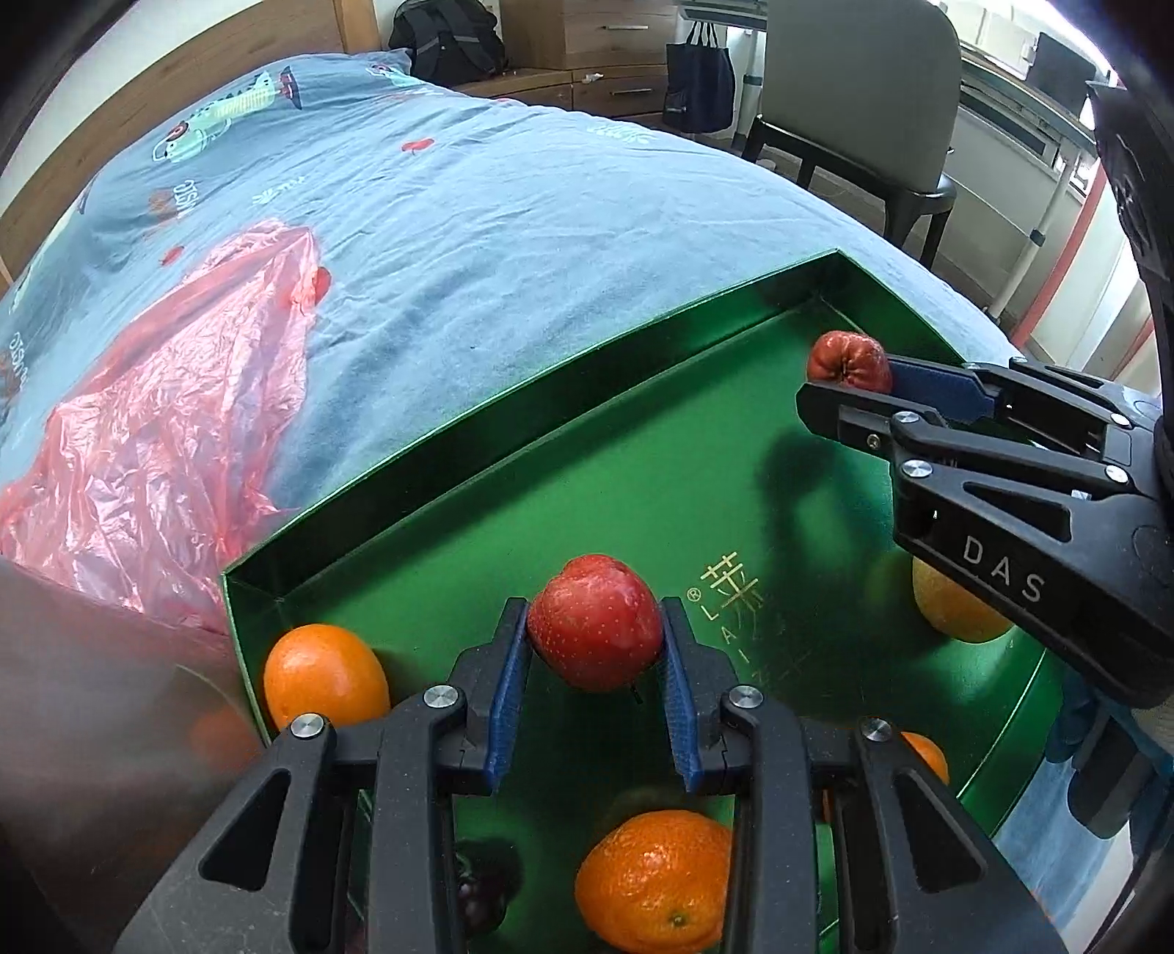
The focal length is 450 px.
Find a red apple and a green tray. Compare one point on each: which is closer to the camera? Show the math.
Red apple: pixel (593, 621), depth ≈ 9.7 cm
Green tray: pixel (662, 448), depth ≈ 16.2 cm
Comparison: 9.7 < 16.2
Closer to the camera: red apple
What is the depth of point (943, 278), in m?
1.002
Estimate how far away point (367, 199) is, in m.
0.294
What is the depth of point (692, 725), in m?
0.073
